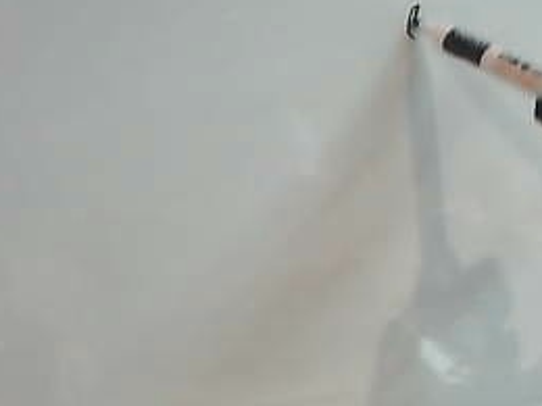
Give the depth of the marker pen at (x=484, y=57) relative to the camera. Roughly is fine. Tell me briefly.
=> Maybe 51 centimeters.
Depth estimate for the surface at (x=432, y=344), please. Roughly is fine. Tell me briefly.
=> Roughly 56 centimeters.
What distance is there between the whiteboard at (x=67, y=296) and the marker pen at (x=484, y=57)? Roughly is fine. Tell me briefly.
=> Roughly 25 centimeters.
